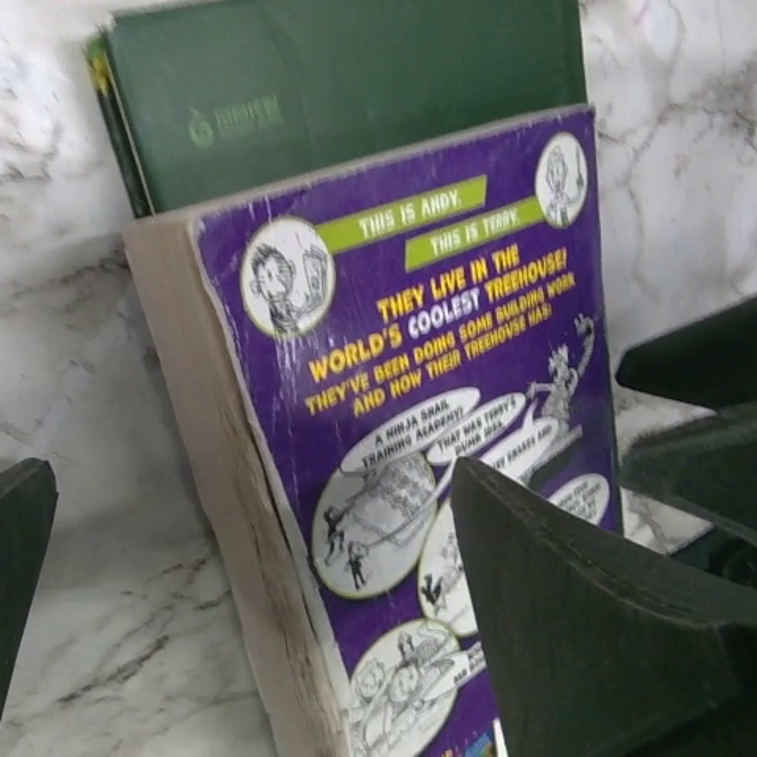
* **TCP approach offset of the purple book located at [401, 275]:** 3.4 cm
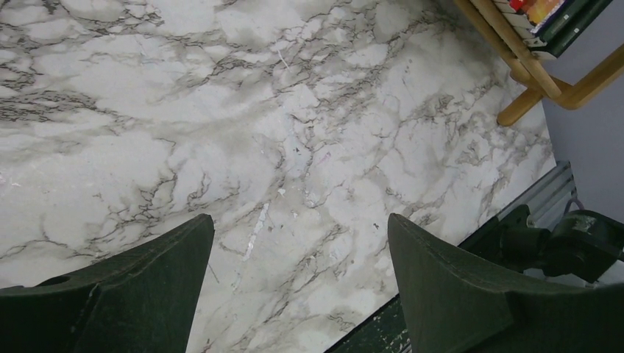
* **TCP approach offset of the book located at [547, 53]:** 29.3 cm
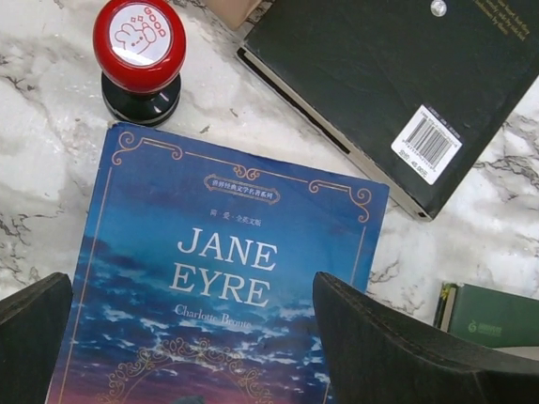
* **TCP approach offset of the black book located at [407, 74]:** 13.2 cm
